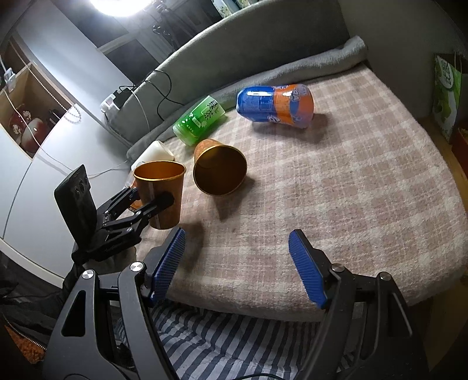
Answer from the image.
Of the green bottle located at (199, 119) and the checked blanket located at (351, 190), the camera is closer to the checked blanket.
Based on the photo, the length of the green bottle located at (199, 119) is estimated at 11.8 cm.
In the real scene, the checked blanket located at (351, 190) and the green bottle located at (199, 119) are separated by 33.4 cm, point to point.
